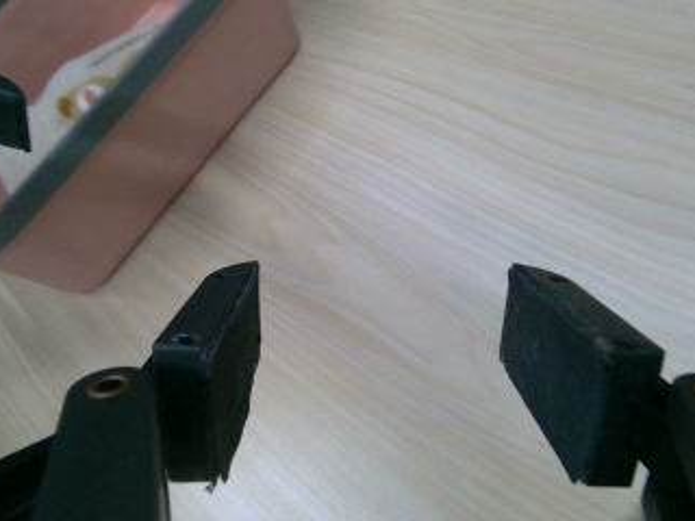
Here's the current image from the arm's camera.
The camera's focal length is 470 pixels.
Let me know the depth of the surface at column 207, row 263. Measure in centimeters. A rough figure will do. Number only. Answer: 29
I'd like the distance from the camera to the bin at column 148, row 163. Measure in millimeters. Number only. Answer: 285
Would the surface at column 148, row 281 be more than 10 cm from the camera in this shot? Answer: Yes
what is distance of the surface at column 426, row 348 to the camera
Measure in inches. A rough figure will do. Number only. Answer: 9
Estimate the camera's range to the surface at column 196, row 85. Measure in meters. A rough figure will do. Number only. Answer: 0.28
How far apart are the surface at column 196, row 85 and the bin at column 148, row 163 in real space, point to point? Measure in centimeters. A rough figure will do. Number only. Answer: 6
